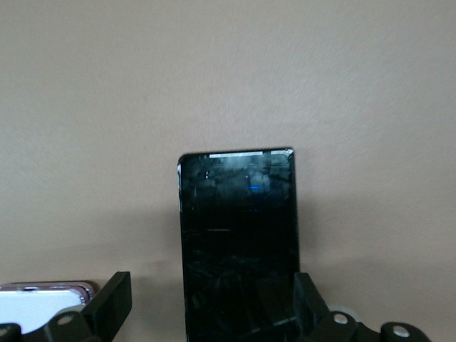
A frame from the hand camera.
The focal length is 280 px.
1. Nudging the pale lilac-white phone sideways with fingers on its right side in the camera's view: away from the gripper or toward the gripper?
away from the gripper
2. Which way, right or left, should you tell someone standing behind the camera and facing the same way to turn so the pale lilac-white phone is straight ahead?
left
